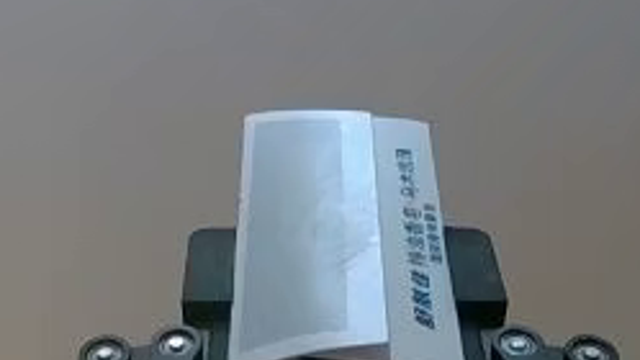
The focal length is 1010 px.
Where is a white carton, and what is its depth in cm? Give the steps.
Pixel: (345, 351)
Opposite edges: (235, 296), (451, 290)
Apparent span = sqrt((451 - 235)**2 + (296 - 290)**2) = 216 px
True span ~ 3.3 cm
Distance = focal length * true span / apparent span = 1010 * 3.3 / 216 = 15.4 cm
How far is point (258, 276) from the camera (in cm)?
15.7
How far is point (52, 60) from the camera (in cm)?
47.8
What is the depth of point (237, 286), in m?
0.156
